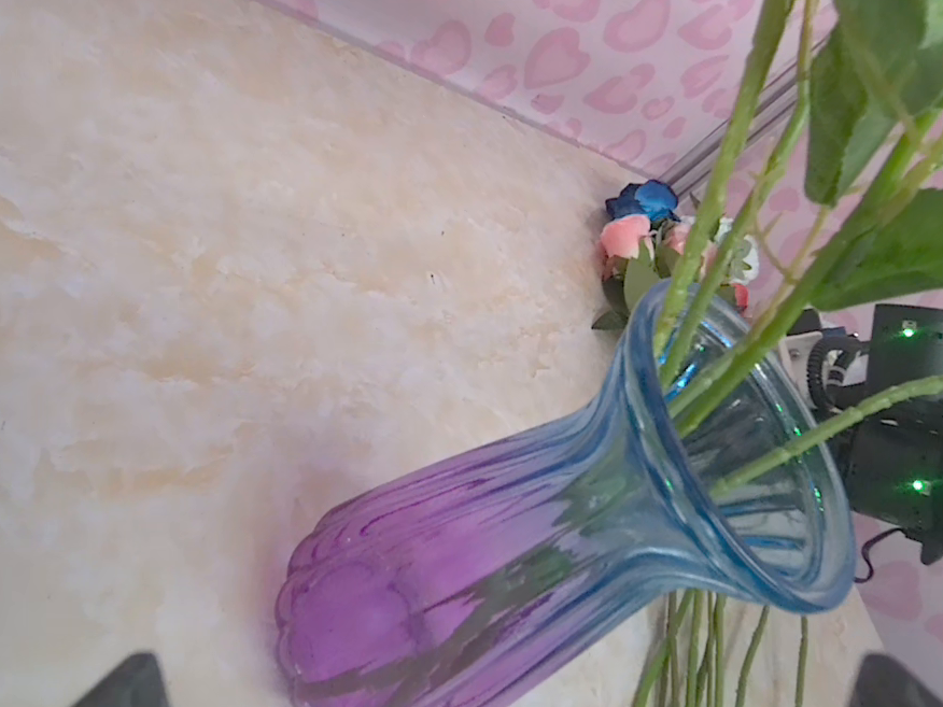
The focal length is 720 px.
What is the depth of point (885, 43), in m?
0.136
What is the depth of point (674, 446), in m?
0.187
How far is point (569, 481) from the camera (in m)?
0.231
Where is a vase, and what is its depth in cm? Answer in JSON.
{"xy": [481, 567], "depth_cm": 25.1}
